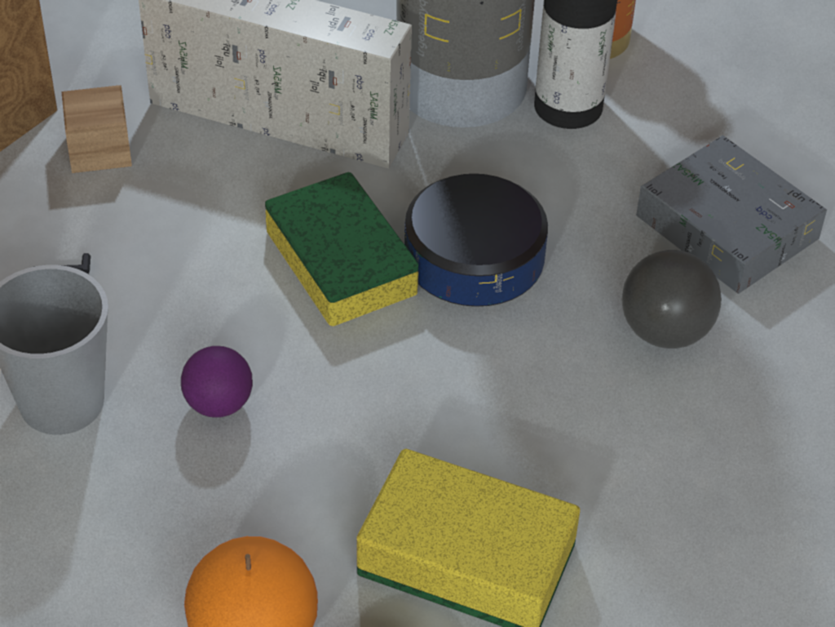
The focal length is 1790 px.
Seen from the camera, of the box at 284,71 and point 33,571 the further one is the box at 284,71.
The distance from the cup at 51,326 to the box at 284,71 is 9.0 inches.
The can at 476,239 has a depth from the camera of 41.3 inches.
Between the cup at 51,326 and point 477,111, the one lying at greater depth is point 477,111.
Point 267,162 lies at roughly 44.9 inches from the camera.
Measured from the camera, point 50,378 is 37.1 inches away.
The distance between the lens and point 404,360 is 40.6 inches.
